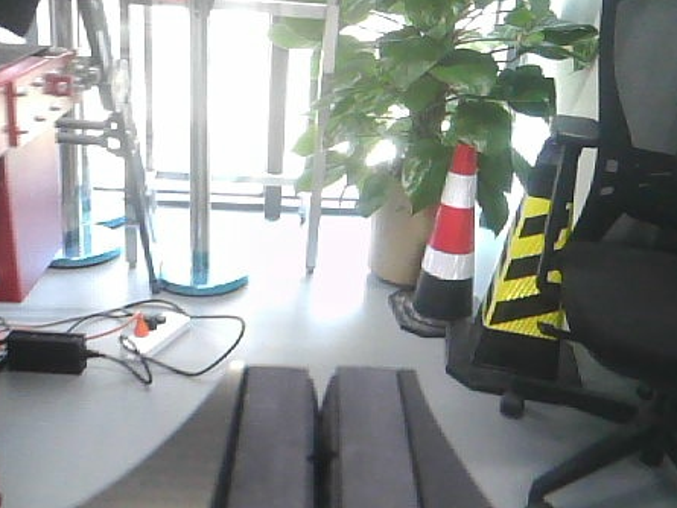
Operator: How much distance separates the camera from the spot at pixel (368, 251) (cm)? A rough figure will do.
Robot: 230 centimetres.
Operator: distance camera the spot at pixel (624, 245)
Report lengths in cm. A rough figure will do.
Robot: 150 centimetres.
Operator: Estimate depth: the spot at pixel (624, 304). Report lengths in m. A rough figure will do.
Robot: 1.23 metres.
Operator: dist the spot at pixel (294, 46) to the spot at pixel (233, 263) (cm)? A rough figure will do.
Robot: 67 centimetres.
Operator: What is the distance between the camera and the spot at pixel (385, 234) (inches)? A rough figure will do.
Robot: 87 inches.
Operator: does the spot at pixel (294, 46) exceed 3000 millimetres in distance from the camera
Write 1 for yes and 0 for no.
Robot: 0
